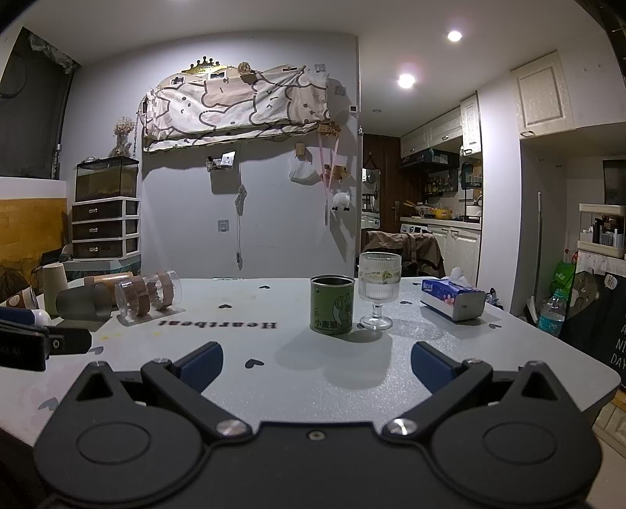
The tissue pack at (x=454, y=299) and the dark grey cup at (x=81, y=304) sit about 27 inches from each other.
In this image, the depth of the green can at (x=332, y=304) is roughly 18 inches.
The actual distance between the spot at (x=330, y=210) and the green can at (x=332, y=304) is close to 39 inches.
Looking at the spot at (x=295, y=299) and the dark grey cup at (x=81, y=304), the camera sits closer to the dark grey cup at (x=81, y=304).
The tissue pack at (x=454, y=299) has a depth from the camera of 19 inches.
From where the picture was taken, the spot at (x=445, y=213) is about 113 inches away.
